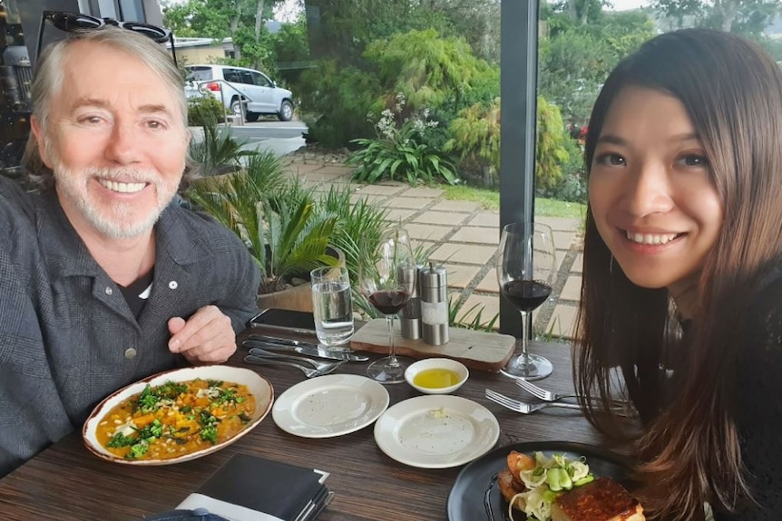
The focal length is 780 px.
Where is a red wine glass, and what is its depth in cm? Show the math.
Pixel: (526, 285)
Endpoints: (526, 222), (528, 378)
Apparent size = √((528 - 526)² + (378 - 222)²) = 156 px
Actual size ≈ 21.1 cm
Depth = focal length × actual size / apparent size = 780 × 21.1 / 156 = 105.5 cm
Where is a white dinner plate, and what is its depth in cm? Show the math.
Pixel: (181, 374)
Endpoints: (82, 432), (270, 385)
Apparent size = √((270 - 82)² + (432 - 385)²) = 194 px
Actual size ≈ 25.4 cm
Depth = focal length × actual size / apparent size = 780 × 25.4 / 194 = 102.1 cm
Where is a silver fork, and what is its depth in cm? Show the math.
Pixel: (554, 395)
Endpoints: (516, 384), (627, 404)
Apparent size = √((627 - 516)² + (404 - 384)²) = 113 px
Actual size ≈ 14.0 cm
Depth = focal length × actual size / apparent size = 780 × 14.0 / 113 = 96.6 cm
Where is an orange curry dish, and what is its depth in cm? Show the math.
Pixel: (176, 419)
Endpoints: (98, 437), (254, 400)
Apparent size = √((254 - 98)² + (437 - 400)²) = 160 px
Actual size ≈ 19.7 cm
Depth = focal length × actual size / apparent size = 780 × 19.7 / 160 = 96.0 cm
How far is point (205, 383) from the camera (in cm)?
103.9
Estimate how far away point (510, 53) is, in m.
1.477
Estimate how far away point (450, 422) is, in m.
0.922
